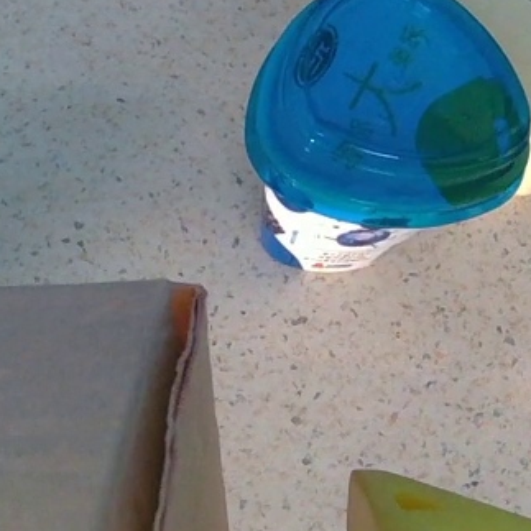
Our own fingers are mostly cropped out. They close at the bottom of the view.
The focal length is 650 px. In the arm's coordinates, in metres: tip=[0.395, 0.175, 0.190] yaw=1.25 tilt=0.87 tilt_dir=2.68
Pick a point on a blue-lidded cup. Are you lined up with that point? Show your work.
Blue-lidded cup: at (387, 107)
Going straight down, the gripper lands at: (195, 527)
Offset right in the picture ≈ 0.052 m
Offset up in the picture ≈ 0.126 m
Picture right, in the arm's axes = (cos(yaw), sin(yaw)) = (cos(1.25), sin(1.25)) = (0.315, 0.949)
Picture up, in the arm's axes = (-sin(yaw), cos(yaw)) = (-0.949, 0.315)
Move = offset right × picture right + offset up × picture up = 0.052 × (0.315, 0.949) + 0.126 × (-0.949, 0.315) = (-0.103, 0.089) m
New position = tip + move = (0.395, 0.175) + (-0.103, 0.089) = (0.292, 0.264) m
Length of the move = √((-0.103)² + 0.089²) = 0.136 m
Lined up (within 0.02 m)? 0.136 ≥ 0.02, so no
